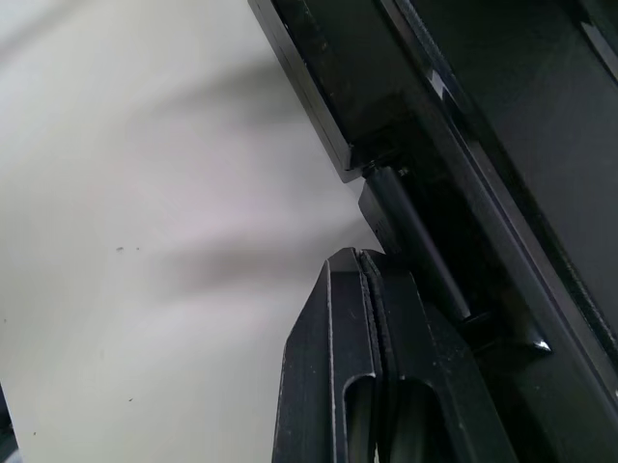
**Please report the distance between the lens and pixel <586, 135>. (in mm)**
Pixel <586, 135> sits 71 mm from the camera.

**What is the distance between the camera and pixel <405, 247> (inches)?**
In this image, the depth of pixel <405, 247> is roughly 3.1 in.

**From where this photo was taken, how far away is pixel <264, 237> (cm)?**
In this image, the depth of pixel <264, 237> is roughly 11.0 cm.

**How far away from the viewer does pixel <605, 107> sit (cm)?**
Pixel <605, 107> is at a depth of 7.1 cm.

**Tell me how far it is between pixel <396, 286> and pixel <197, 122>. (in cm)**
The distance of pixel <396, 286> from pixel <197, 122> is about 7.9 cm.

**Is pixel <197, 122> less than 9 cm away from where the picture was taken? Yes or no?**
No

